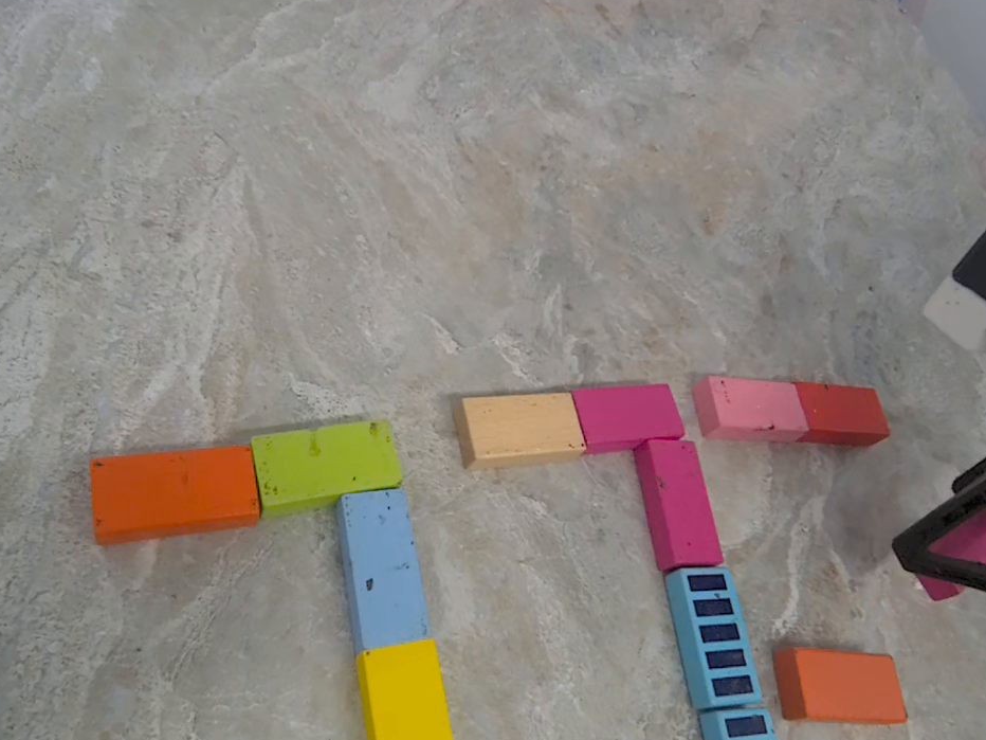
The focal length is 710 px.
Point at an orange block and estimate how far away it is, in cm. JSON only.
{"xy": [159, 493], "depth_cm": 27.6}
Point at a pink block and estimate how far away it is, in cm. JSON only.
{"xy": [667, 458], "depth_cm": 35.6}
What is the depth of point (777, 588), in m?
0.36
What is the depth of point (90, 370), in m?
0.30
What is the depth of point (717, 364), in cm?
41.1
